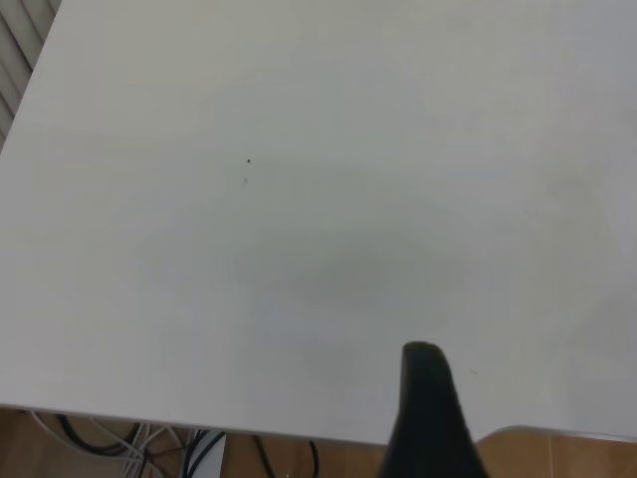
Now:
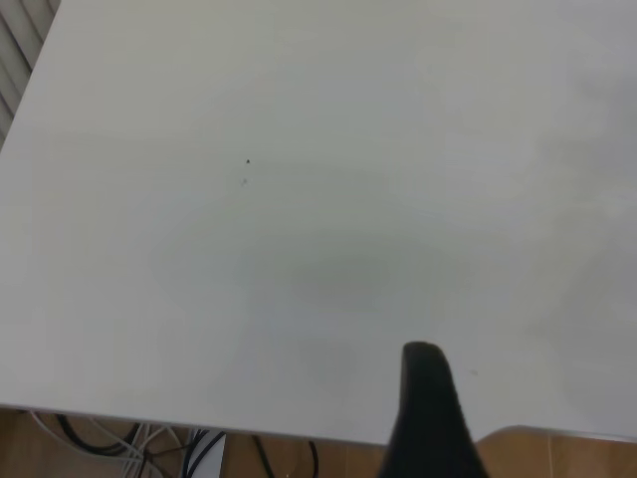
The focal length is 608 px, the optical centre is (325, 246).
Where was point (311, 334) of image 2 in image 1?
[310, 334]
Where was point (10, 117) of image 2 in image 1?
[11, 116]
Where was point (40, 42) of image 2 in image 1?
[40, 42]
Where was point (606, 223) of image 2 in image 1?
[606, 223]
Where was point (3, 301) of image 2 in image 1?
[3, 300]
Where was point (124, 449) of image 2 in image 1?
[125, 449]
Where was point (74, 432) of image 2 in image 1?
[74, 432]
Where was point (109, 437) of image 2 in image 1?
[110, 437]
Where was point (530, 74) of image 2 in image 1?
[530, 74]
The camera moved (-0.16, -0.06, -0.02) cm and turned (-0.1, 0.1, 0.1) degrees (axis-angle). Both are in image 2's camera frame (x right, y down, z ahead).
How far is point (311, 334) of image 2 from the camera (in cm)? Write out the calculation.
In image 1: (310, 334)
Lens distortion: small
With the camera's turn undone = (310, 334) rotated by (0.1, -0.1, -0.1) degrees = (309, 333)
Shift in x = 309 - 311 = -2 px, too small to triangulate
Depth: about 48.7 cm
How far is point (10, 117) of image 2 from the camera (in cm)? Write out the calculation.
In image 1: (11, 116)
Lens distortion: small
With the camera's turn undone = (11, 116) rotated by (0.1, -0.1, -0.1) degrees = (9, 115)
Shift in y = 115 - 117 = -2 px, too small to triangulate
Depth: about 60.6 cm
